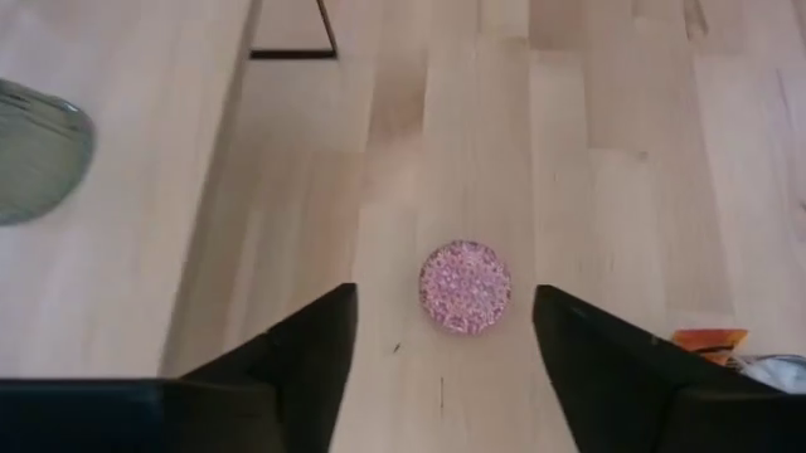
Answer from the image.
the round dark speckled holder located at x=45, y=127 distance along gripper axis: 0.10 meters.
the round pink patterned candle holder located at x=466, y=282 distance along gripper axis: 0.18 meters.
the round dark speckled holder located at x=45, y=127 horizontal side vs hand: Left.
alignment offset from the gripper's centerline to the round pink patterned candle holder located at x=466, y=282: 0.03 meters to the right; 0.09 meters down.
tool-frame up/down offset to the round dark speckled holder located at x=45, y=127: 0.04 meters up.
